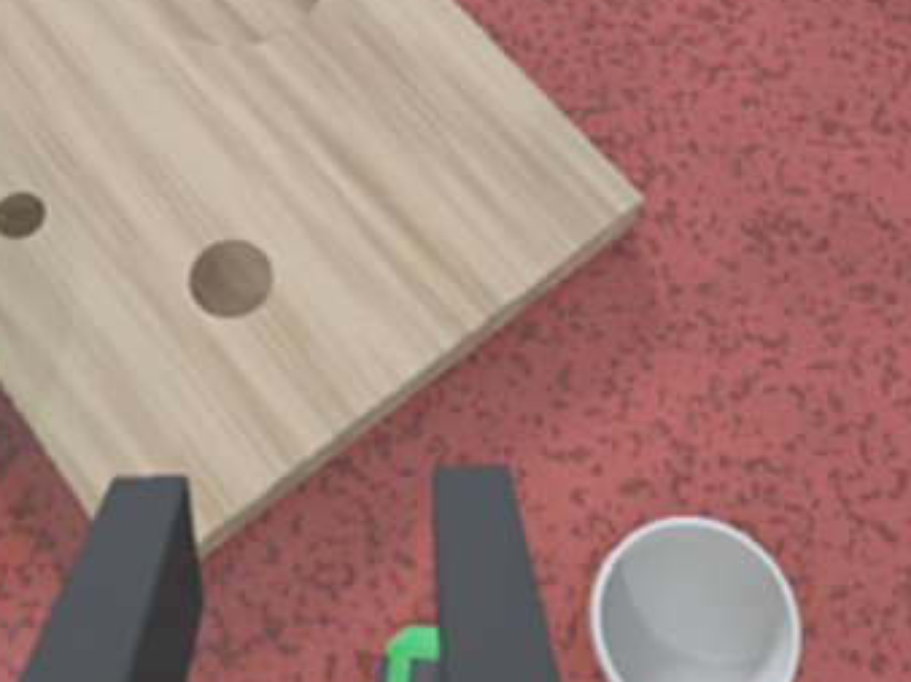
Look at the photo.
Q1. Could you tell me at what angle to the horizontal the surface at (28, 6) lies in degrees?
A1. About 0 deg.

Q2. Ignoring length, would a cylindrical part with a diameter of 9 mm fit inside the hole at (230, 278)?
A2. Yes.

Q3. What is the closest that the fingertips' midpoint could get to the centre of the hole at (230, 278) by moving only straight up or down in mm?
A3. About 66 mm.

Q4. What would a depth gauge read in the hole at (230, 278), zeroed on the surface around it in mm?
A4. About 8 mm.

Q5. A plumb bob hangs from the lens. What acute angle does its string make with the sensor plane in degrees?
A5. About 72 deg.

